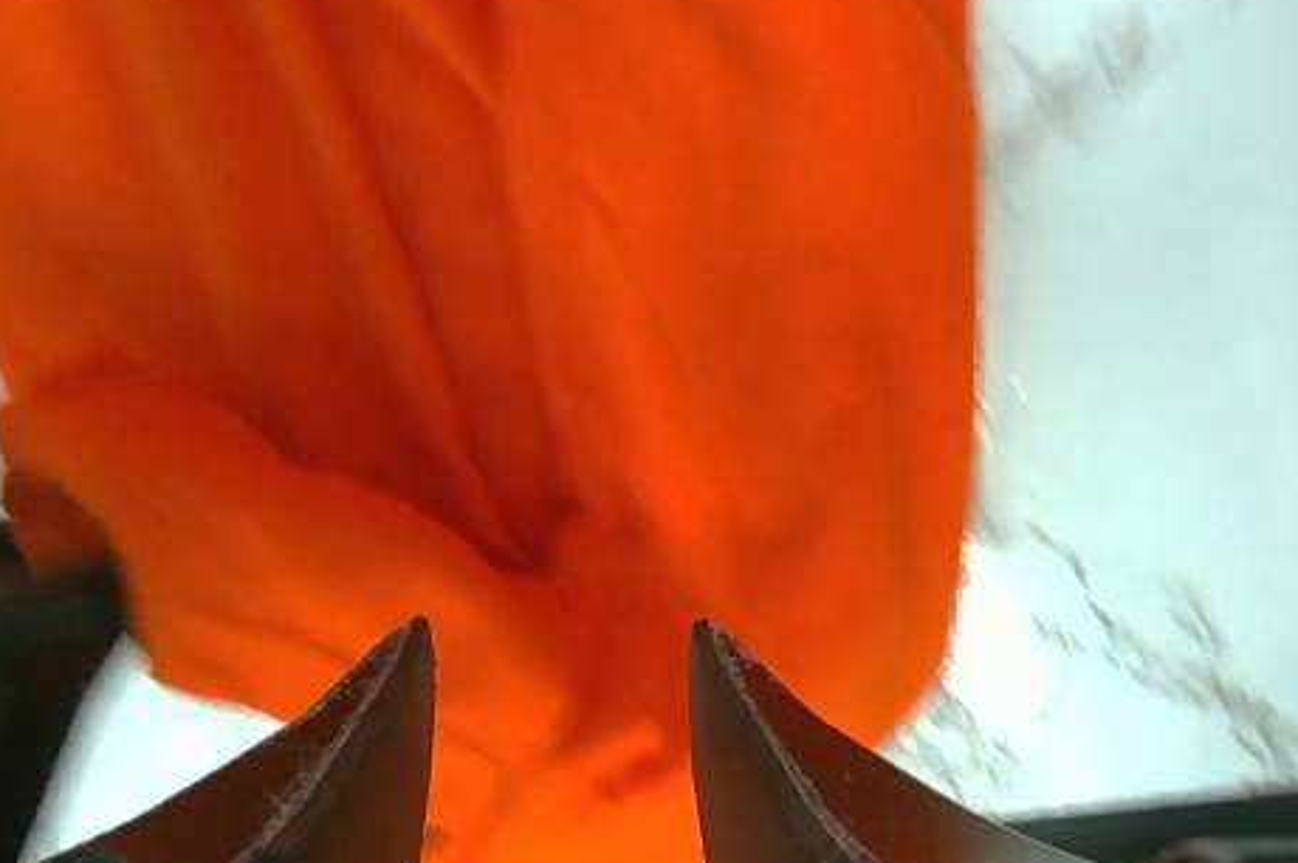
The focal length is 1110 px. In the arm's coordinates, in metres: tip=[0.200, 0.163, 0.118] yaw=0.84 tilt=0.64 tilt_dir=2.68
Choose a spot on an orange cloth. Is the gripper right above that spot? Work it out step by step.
Orange cloth: at (455, 204)
Going straight down, the gripper lands at: (644, 496)
Gap right in the image ≈ -0.040 m
Gap up in the image ≈ 0.060 m
Image right, in the arm's axes = (cos(yaw), sin(yaw)) = (cos(0.84), sin(0.84)) = (0.667, 0.745)
Image up, in the arm's axes = (-sin(yaw), cos(yaw)) = (-0.745, 0.667)
Move = gap right · image right + gap up · image up = -0.040 · (0.667, 0.745) + 0.060 · (-0.745, 0.667) = (-0.071, 0.010) m
New position = tip + move = (0.200, 0.163) + (-0.071, 0.010) = (0.129, 0.173) m
Length of the move = √((-0.071)² + 0.010²) = 0.072 m
Lined up (within 0.02 m)? 0.072 ≥ 0.02, so no
